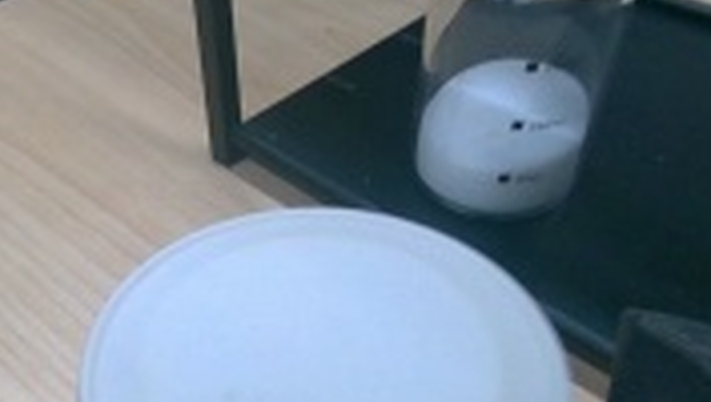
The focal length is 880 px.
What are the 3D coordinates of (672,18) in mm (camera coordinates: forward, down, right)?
(435, -79, 136)

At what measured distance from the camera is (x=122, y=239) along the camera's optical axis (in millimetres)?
333

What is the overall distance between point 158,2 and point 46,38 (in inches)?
2.71

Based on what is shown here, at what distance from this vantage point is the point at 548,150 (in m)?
0.317

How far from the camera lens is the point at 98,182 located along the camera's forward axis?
36.4 centimetres

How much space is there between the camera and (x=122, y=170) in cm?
37.0

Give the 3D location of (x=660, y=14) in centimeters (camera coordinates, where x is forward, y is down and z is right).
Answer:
(43.7, -8.1, 13.2)

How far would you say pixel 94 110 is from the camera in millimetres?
409

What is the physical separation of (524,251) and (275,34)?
0.209m

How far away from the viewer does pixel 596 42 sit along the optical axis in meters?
0.305

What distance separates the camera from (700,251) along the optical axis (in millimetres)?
310

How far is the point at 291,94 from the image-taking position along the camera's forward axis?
41.8 cm

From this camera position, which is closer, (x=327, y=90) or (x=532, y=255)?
(x=532, y=255)

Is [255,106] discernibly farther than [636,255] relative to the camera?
Yes

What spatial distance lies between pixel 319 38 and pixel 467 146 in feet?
0.551

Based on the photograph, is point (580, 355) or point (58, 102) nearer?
point (580, 355)

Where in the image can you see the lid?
[327, 399]

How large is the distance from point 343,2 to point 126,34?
11.8cm
